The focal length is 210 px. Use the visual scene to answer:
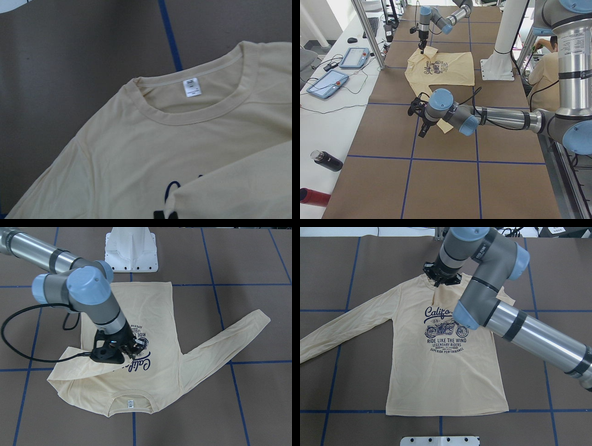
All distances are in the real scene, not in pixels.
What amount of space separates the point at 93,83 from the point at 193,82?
0.17m

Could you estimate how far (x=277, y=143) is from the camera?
0.27 metres

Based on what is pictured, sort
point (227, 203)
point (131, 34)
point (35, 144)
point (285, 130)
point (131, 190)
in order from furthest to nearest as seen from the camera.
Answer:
point (35, 144), point (131, 34), point (131, 190), point (285, 130), point (227, 203)

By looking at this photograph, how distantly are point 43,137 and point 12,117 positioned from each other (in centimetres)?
8.5

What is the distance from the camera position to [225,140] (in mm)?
289

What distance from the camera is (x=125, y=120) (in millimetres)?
340

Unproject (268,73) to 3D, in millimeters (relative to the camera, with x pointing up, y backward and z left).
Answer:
(47, -282, -163)

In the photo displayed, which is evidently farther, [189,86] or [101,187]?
[101,187]

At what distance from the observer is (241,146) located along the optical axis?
282 mm

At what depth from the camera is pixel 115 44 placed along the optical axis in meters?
0.36

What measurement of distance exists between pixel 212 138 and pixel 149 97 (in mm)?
112

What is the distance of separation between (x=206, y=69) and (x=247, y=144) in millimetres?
116

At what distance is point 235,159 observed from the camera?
0.28m

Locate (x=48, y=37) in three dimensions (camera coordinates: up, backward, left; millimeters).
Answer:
(138, -407, 185)

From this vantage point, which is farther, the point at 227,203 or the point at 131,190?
the point at 131,190

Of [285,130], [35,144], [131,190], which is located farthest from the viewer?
[35,144]

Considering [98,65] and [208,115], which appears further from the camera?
[98,65]

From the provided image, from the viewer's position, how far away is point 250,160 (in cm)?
21.6

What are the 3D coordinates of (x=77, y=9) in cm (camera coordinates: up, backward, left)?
(18.4, -39.1, 12.6)

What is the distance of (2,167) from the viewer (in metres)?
0.42

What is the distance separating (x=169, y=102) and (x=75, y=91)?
0.565 feet

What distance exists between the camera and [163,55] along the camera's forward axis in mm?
332

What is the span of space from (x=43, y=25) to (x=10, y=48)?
0.09m
